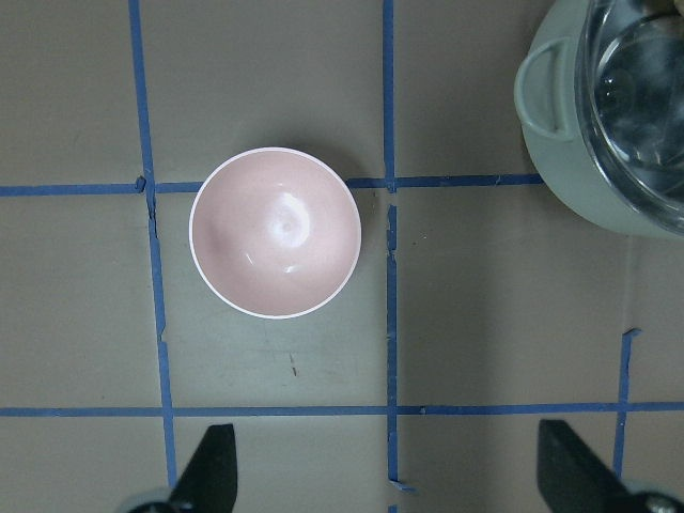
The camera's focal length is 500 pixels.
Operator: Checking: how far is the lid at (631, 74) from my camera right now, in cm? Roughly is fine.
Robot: 42
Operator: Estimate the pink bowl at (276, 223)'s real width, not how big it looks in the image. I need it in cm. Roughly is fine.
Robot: 15
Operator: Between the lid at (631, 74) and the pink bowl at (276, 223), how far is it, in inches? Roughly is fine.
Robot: 13
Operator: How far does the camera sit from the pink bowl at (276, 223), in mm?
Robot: 487
